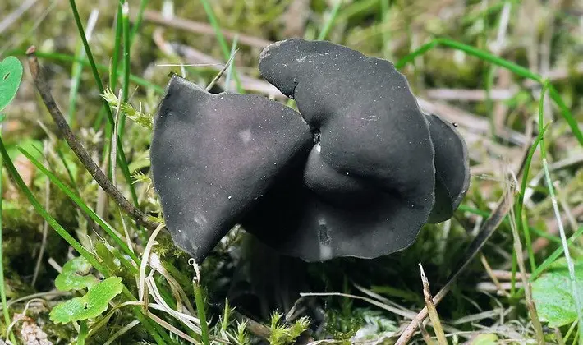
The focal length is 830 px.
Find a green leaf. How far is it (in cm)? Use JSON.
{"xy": [88, 302], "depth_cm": 13.4}
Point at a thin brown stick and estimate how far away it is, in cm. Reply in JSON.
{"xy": [80, 148], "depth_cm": 13.1}
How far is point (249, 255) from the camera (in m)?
0.15
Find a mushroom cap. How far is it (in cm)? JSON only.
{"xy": [350, 155], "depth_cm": 12.9}
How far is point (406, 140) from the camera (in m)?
0.13
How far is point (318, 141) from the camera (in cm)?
13.6
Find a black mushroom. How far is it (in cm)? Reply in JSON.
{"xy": [304, 172], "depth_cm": 13.6}
